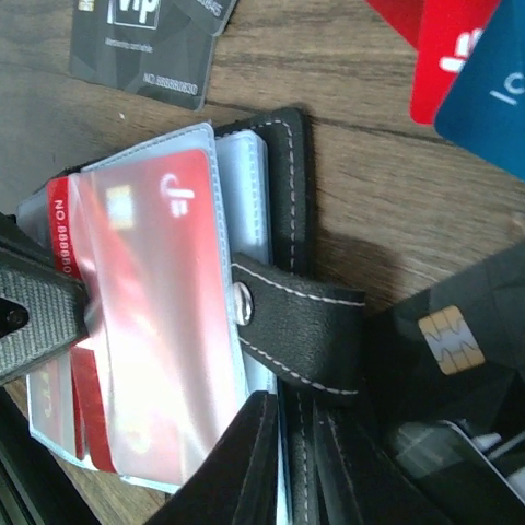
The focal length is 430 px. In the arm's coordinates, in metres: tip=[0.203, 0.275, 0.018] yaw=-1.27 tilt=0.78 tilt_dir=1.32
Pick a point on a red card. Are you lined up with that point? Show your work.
Red card: pixel (454, 24)
Where the gripper would land if lowered vertically: (295, 416)
Gap right in the image ≈ 0.032 m
Gap up in the image ≈ 0.076 m
Image right, in the arm's axes = (cos(yaw), sin(yaw)) = (cos(-1.27), sin(-1.27)) = (0.296, -0.955)
Image up, in the arm's axes = (-sin(yaw), cos(yaw)) = (0.955, 0.296)
Move = gap right × image right + gap up × image up = 0.032 × (0.296, -0.955) + 0.076 × (0.955, 0.296) = (0.082, -0.008) m
New position = tip + move = (0.203, 0.275) + (0.082, -0.008) = (0.285, 0.267) m
Length of the move = √(0.082² + (-0.008)²) = 0.082 m
Lined up (within 0.02 m)? 0.082 ≥ 0.02, so no
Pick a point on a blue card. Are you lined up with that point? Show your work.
Blue card: pixel (482, 115)
Where the gripper would land if lowered vertically: (295, 416)
Gap right in the image ≈ 0.037 m
Gap up in the image ≈ 0.060 m
Image right, in the arm's axes = (cos(yaw), sin(yaw)) = (cos(-1.27), sin(-1.27)) = (0.296, -0.955)
Image up, in the arm's axes = (-sin(yaw), cos(yaw)) = (0.955, 0.296)
Move = gap right × image right + gap up × image up = 0.037 × (0.296, -0.955) + 0.060 × (0.955, 0.296) = (0.068, -0.018) m
New position = tip + move = (0.203, 0.275) + (0.068, -0.018) = (0.271, 0.257) m
Length of the move = √(0.068² + (-0.018)²) = 0.070 m
Lined up (within 0.02 m)? 0.070 ≥ 0.02, so no
